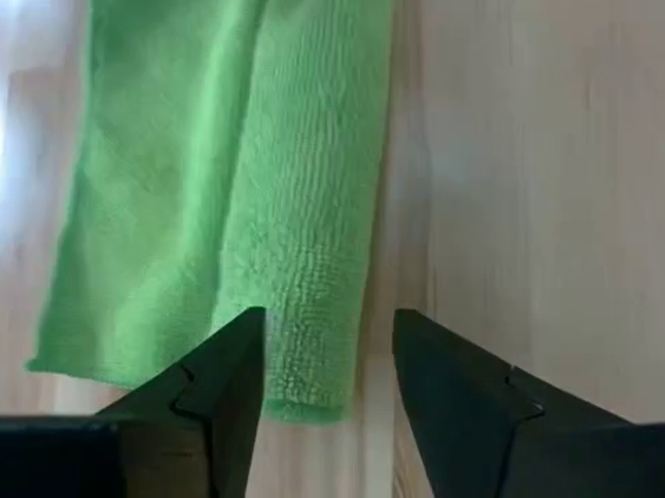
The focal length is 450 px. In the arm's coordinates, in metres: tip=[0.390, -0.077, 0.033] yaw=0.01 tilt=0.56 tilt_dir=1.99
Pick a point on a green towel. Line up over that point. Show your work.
Green towel: pixel (180, 215)
Where the gripper would land: (359, 330)
Error right in the image ≈ -0.061 m
Error up in the image ≈ 0.042 m
Image right, in the arm's axes = (cos(yaw), sin(yaw)) = (cos(0.01), sin(0.01)) = (1.000, 0.010)
Image up, in the arm's axes = (-sin(yaw), cos(yaw)) = (-0.010, 1.000)
Move = error right * image right + error up * image up = -0.061 * (1.000, 0.010) + 0.042 * (-0.010, 1.000) = (-0.061, 0.041) m
Target = tip + move = (0.390, -0.077) + (-0.061, 0.041) = (0.329, -0.036) m
Length of the move = sqrt((-0.061)^2 + 0.041^2) = 0.073 m
Lined up before the move (within 0.02 m)? 0.073 >= 0.02, so no
